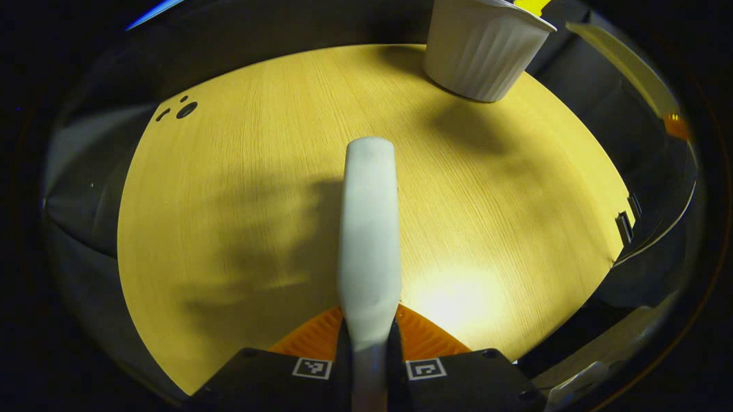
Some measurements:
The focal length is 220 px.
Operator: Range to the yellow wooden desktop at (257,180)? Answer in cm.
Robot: 21.3
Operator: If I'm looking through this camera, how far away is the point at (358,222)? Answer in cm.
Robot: 11.6
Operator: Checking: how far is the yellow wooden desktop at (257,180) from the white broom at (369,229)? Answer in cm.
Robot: 16.1
